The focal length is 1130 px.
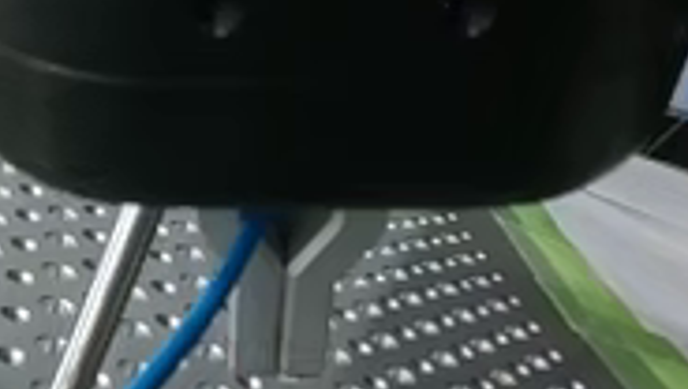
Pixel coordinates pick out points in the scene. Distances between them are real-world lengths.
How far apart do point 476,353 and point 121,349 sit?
13.5 centimetres

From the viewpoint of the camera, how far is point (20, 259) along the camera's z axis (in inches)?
11.19

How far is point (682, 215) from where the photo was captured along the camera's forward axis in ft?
2.544

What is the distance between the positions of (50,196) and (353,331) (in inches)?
3.87

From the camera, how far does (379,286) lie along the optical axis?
1.242ft

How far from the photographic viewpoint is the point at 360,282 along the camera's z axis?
0.378 meters

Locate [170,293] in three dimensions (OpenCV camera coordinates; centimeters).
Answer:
(-4.7, 2.7, 30.4)

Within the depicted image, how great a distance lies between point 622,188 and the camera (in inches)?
29.95

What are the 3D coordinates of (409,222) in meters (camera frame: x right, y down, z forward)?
(0.026, 0.011, 0.466)

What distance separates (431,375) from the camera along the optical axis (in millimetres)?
328

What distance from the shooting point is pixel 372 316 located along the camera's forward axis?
0.352 meters

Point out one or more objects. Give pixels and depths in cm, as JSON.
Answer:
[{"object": "upright post", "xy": [84, 338], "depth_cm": 20.5}]

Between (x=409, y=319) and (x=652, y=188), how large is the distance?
1.590ft

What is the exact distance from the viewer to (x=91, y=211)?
0.339 m
